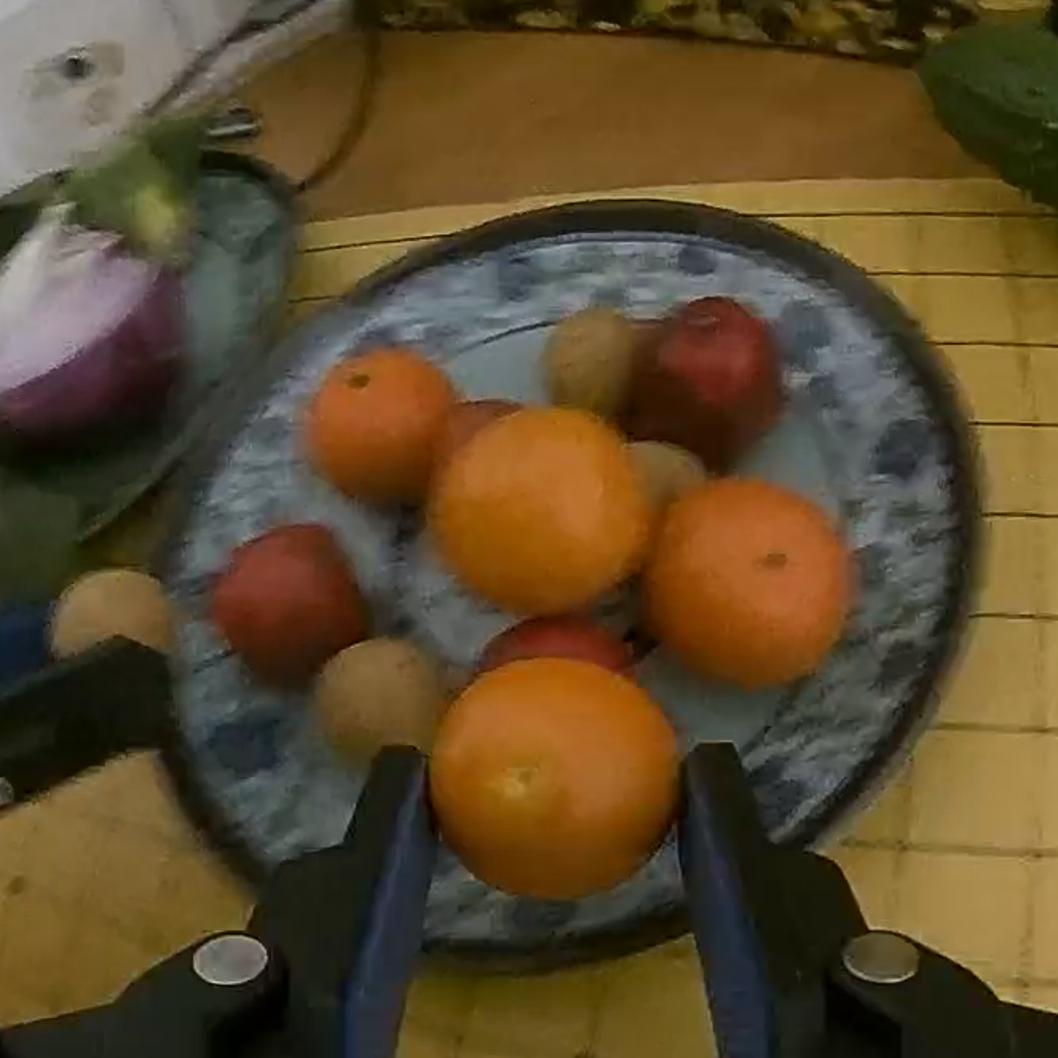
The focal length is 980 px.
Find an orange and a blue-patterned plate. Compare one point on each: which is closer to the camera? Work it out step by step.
Orange: at (556, 757), depth ≈ 10.8 cm
Blue-patterned plate: at (875, 425), depth ≈ 18.8 cm
Depths: 10.8 < 18.8
Answer: orange
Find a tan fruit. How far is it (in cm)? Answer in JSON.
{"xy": [378, 699], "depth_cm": 16.8}
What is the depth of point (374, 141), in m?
0.331
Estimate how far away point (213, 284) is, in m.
0.290
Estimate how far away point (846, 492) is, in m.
0.186
